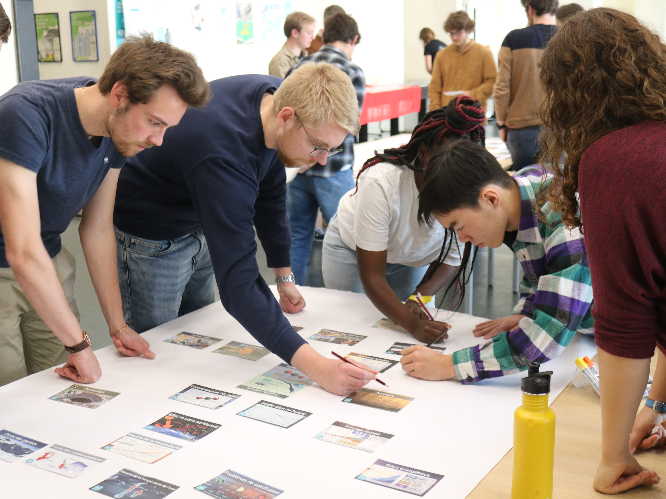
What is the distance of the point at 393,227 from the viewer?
1823 millimetres

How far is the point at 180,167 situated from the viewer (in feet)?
4.86

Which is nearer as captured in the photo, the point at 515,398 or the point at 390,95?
the point at 515,398

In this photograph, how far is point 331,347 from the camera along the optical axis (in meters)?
1.54

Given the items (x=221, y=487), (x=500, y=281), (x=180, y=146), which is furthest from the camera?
(x=500, y=281)

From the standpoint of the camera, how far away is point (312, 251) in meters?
4.67

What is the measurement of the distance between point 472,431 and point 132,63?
98 centimetres

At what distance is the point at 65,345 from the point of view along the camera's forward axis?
4.49 feet

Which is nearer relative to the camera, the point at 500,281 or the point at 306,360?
the point at 306,360

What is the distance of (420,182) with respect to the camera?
5.72 feet

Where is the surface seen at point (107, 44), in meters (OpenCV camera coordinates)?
(-1.83, -1.67, 5.09)

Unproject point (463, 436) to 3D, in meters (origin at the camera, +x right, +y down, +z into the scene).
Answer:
(0.23, 0.33, 1.11)

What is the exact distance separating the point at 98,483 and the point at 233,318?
79cm

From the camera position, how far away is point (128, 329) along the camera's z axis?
153cm

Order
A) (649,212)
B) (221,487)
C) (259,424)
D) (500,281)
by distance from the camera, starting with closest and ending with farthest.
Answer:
(649,212)
(221,487)
(259,424)
(500,281)

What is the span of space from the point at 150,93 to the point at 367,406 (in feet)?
2.53

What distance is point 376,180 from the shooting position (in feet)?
5.78

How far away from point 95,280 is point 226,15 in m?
5.49

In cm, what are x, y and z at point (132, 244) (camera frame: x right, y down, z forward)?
(-56, -1, 175)

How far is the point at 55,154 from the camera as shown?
135 centimetres

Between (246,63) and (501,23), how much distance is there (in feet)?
21.8

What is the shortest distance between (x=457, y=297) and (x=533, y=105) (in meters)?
1.41

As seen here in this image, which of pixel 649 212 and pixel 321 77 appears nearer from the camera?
pixel 649 212
